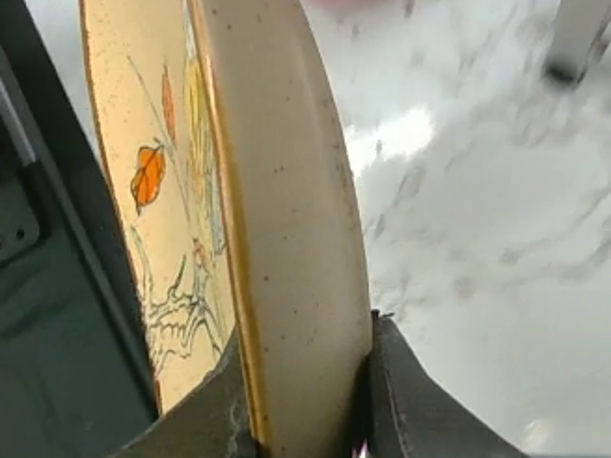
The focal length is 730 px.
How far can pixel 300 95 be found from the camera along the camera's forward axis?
0.11 m

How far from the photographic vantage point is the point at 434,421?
9.0cm

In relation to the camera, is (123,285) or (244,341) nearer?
(244,341)

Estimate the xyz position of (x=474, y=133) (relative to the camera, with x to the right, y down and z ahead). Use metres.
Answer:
(0.096, -0.055, 0.411)

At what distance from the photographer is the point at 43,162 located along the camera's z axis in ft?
1.60

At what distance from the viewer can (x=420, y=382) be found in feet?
0.34

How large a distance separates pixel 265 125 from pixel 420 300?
0.33 meters

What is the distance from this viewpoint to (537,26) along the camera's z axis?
405mm

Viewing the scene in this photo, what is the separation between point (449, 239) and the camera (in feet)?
1.35

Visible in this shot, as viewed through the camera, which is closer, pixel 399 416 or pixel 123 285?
pixel 399 416

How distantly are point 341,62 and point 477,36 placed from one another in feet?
0.26

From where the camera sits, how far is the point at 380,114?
42.6cm

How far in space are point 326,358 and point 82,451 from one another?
404 mm

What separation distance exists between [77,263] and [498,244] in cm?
26.4

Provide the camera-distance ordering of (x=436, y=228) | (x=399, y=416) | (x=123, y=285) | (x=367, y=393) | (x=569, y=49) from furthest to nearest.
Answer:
(x=123, y=285) > (x=436, y=228) > (x=569, y=49) > (x=367, y=393) > (x=399, y=416)

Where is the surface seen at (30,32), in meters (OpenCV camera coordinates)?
(-0.184, -0.132, 0.496)

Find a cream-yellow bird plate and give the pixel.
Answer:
(211, 153)

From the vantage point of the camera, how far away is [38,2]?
494 millimetres
